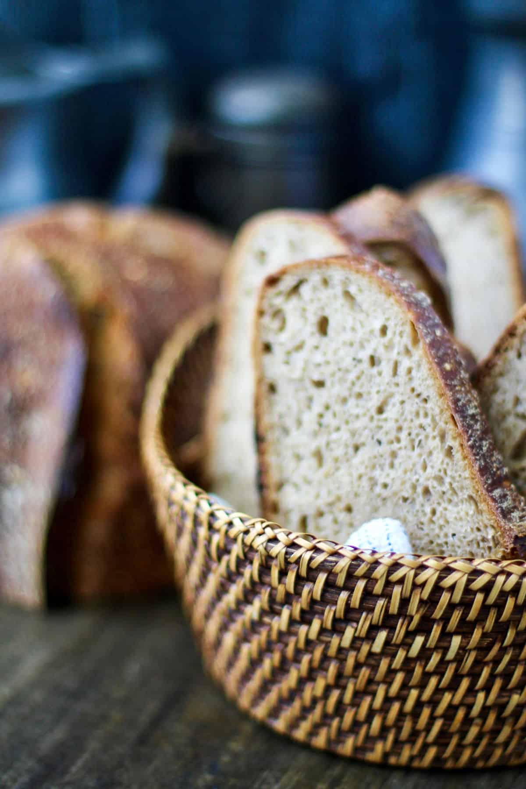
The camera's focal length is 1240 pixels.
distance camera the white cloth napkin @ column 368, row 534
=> About 43.2 cm.
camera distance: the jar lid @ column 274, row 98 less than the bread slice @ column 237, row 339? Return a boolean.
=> False
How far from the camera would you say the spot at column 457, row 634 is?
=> About 41.2 cm.
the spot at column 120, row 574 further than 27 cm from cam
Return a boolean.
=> True
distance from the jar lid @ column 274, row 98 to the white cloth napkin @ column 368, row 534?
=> About 39.4 cm.
